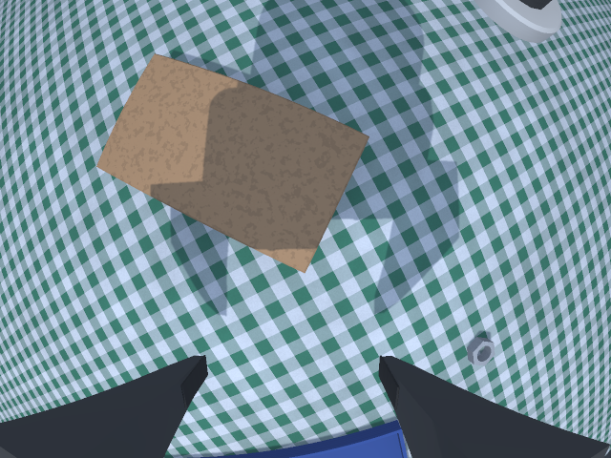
Let me know the depth of the box seen at (234, 157).
approx. 13.4 cm
So how far away from us is the nut seen at (484, 354) in this picture?
approx. 15.7 cm
Tell me how far into the scene the point at (535, 103) sits, measured from the camera.
approx. 15.6 cm
Could you tell me how far apart the point at (14, 215) and the box seen at (234, 157) really are?
approx. 19.7 cm
